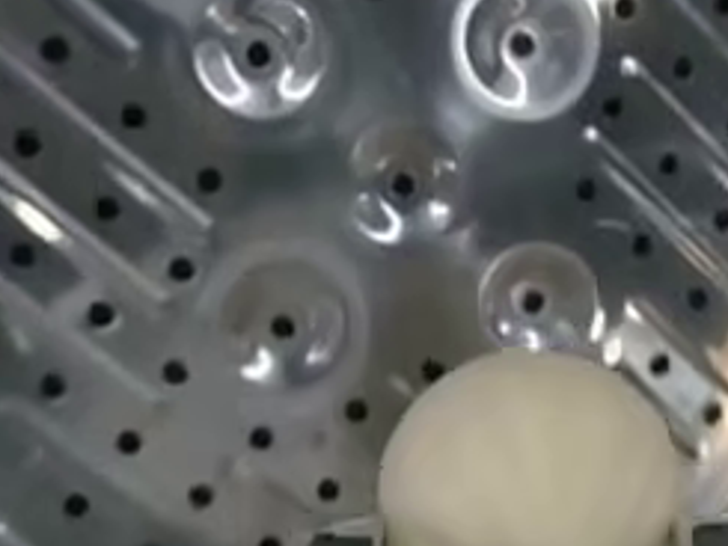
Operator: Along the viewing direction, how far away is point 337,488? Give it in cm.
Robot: roughly 28.4 centimetres
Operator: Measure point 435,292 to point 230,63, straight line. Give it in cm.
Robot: roughly 8.2 centimetres
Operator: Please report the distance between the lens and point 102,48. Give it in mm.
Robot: roughly 263 millimetres
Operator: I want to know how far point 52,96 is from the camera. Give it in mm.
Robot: roughly 264 millimetres
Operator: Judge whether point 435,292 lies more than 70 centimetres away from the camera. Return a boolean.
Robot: false
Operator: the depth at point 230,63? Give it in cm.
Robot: roughly 26.6 centimetres
